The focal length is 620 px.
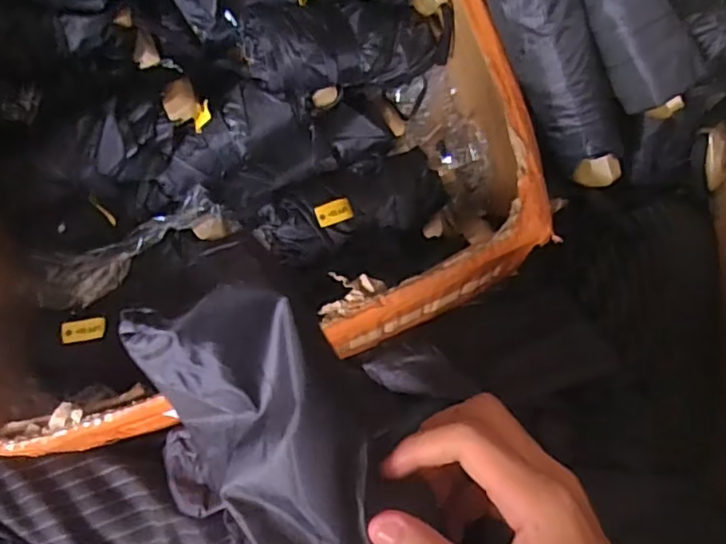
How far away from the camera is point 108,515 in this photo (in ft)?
1.352

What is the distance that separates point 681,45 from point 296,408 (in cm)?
33.7

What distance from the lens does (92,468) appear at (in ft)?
1.385

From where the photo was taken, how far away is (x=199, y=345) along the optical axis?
21.9cm

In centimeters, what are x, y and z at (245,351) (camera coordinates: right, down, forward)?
(-4.4, 3.0, 23.3)

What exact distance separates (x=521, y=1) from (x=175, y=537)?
41.0cm

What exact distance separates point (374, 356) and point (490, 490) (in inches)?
8.05

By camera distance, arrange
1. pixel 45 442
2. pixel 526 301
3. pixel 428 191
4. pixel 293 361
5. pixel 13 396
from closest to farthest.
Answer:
1. pixel 293 361
2. pixel 45 442
3. pixel 13 396
4. pixel 526 301
5. pixel 428 191

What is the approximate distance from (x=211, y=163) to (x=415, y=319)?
0.217 m

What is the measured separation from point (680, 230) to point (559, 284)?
110 millimetres

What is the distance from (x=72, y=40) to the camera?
1.551 ft

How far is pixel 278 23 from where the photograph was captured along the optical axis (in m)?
0.478

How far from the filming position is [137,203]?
0.520 m

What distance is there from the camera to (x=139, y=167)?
0.487 m

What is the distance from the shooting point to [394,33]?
50.7 cm

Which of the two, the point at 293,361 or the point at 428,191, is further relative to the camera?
the point at 428,191

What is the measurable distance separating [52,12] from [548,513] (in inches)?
18.82

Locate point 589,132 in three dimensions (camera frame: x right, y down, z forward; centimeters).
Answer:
(15.0, -9.3, 41.1)

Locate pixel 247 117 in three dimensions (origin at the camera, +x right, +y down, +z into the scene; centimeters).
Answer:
(-9.3, -12.5, 50.1)

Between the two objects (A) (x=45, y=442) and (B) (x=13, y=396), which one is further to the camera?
(B) (x=13, y=396)

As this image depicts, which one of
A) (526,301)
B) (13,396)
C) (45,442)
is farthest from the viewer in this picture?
(526,301)

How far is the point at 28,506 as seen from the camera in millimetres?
402

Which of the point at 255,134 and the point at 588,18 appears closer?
the point at 588,18
